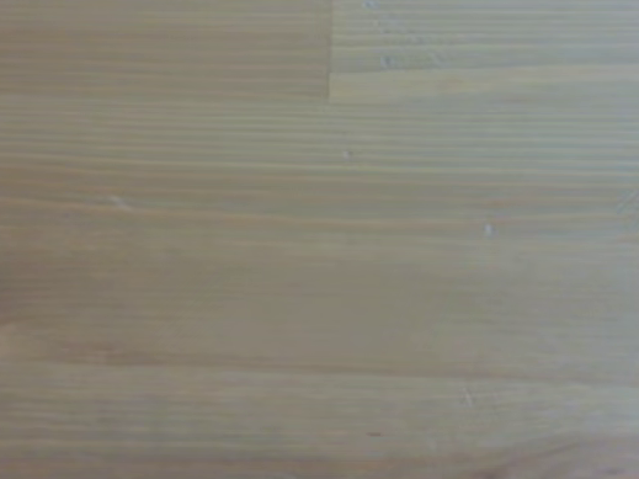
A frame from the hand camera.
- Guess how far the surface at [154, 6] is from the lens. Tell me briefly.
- Estimated at 270 mm.
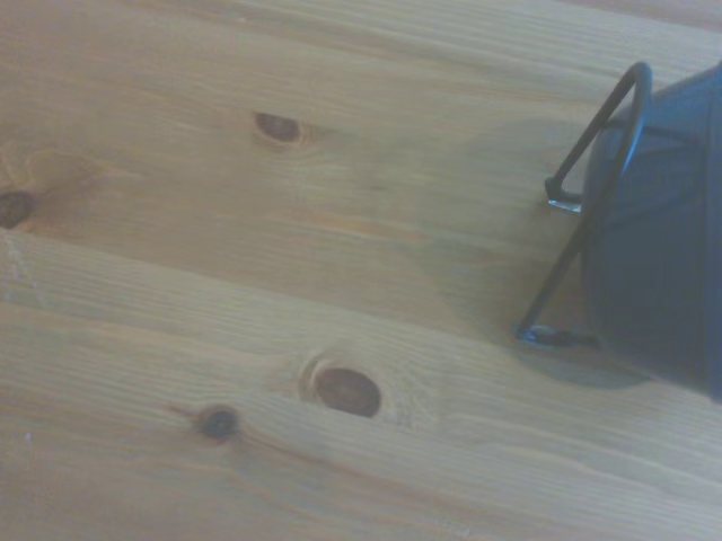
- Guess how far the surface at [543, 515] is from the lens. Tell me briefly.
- Estimated at 296 mm.
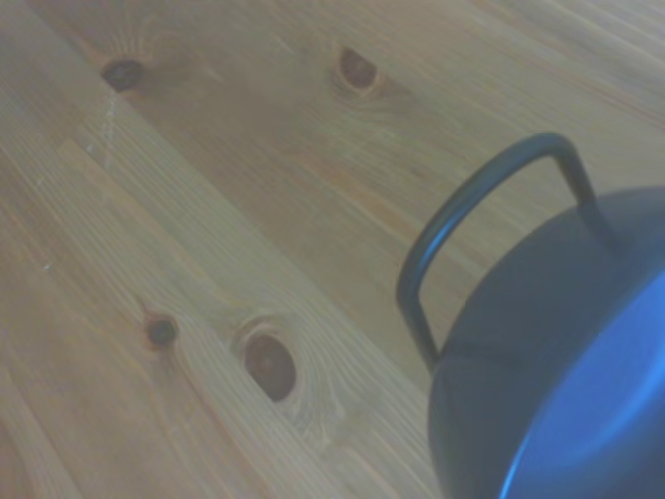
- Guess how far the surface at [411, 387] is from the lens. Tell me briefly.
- Estimated at 245 mm.
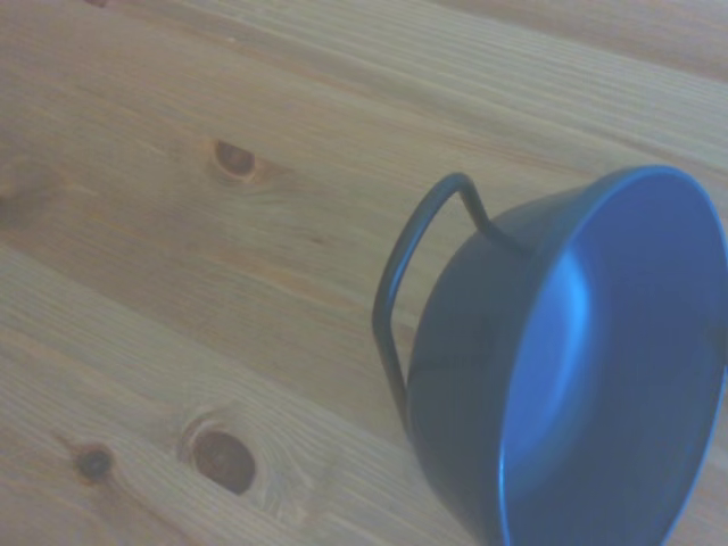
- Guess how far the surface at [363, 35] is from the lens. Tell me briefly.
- Estimated at 349 mm.
